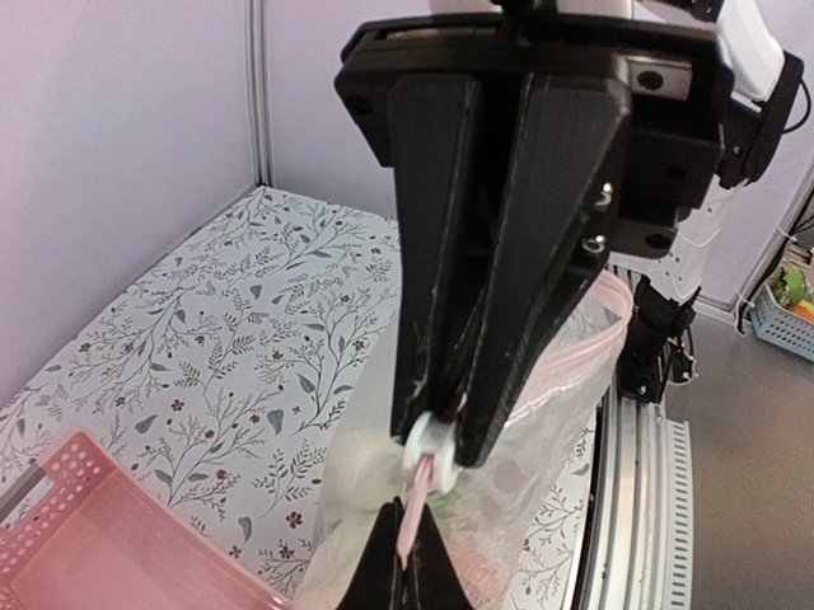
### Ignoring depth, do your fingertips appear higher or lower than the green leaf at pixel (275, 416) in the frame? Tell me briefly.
The fingertips are lower in the frame.

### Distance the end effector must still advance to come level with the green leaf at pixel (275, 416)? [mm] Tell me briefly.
Close to 302 mm.

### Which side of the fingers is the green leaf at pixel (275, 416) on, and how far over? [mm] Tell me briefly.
About 147 mm left.

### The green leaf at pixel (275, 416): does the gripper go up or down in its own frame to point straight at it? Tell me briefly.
Go down.

